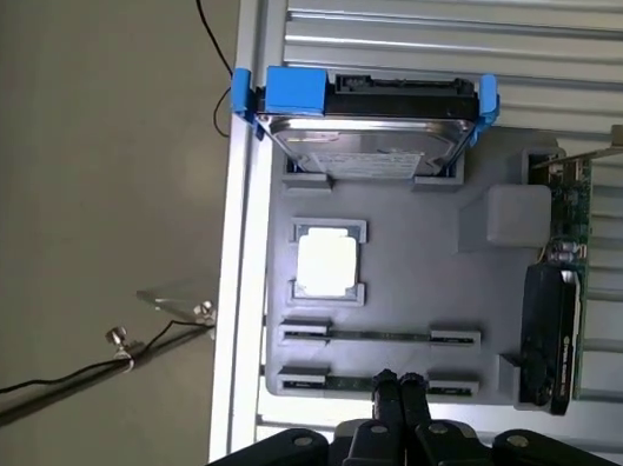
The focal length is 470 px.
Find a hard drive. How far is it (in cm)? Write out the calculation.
Position in the image: (351, 128)
Edge pixels: (247, 120), (482, 130)
Apparent size = √((482 − 247)² + (130 − 120)²) = 235 px
Actual size ≈ 11.2 cm
Depth = focal length × actual size ÷ apparent size = 470 × 11.2 ÷ 235 = 22.4 cm
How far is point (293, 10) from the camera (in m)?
0.363
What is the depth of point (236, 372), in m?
0.370
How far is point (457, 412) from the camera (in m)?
0.354
